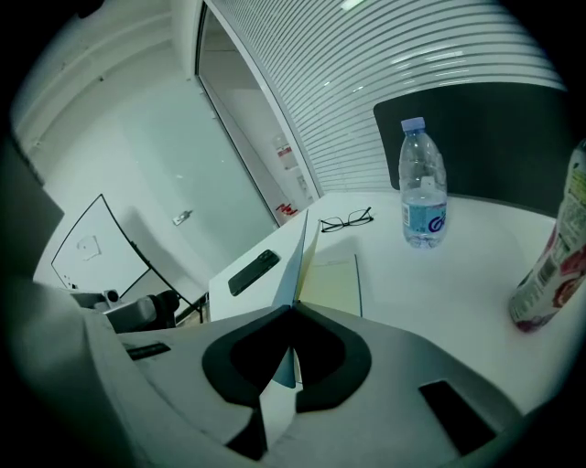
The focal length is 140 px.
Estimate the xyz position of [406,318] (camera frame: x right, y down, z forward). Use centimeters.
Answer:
(13.7, 10.4, 12.3)

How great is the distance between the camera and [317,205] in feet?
1.779

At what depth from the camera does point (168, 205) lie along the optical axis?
1.020 meters

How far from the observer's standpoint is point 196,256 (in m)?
1.425

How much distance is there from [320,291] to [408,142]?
0.252 metres

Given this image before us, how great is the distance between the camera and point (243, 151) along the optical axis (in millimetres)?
1339

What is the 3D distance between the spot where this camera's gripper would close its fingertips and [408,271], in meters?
0.190

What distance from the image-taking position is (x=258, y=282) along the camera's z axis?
0.303 m

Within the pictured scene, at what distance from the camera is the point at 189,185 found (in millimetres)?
1084

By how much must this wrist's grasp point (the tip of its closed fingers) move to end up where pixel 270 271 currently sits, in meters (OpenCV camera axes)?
(-0.048, 0.040, 0.215)

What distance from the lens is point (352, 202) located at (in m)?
0.423

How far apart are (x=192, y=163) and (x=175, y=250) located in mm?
979

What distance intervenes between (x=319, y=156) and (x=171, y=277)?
6.370 feet

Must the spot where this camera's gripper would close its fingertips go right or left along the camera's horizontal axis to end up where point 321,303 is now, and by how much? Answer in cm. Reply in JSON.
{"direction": "right", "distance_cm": 4.9}

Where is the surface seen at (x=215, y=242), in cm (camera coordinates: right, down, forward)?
(-80.0, 10.7, 131.3)

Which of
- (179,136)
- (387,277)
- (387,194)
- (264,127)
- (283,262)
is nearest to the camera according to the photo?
(387,277)

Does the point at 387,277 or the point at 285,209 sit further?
the point at 285,209

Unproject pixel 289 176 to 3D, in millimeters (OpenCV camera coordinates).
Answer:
(-47, -713, 1702)

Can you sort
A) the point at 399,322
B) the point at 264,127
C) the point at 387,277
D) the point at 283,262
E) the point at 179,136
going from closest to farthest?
the point at 399,322 → the point at 387,277 → the point at 283,262 → the point at 179,136 → the point at 264,127

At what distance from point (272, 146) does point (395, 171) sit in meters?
1.715

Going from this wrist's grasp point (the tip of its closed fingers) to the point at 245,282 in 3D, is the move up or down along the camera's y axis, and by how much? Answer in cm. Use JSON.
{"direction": "down", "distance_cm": 6.9}

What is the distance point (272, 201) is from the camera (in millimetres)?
1746

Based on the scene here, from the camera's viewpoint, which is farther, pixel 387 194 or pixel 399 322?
pixel 387 194

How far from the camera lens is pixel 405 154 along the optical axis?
5.63 inches

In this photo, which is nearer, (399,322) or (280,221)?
(399,322)

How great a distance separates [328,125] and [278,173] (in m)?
1.422

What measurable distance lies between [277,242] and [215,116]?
1.509 m
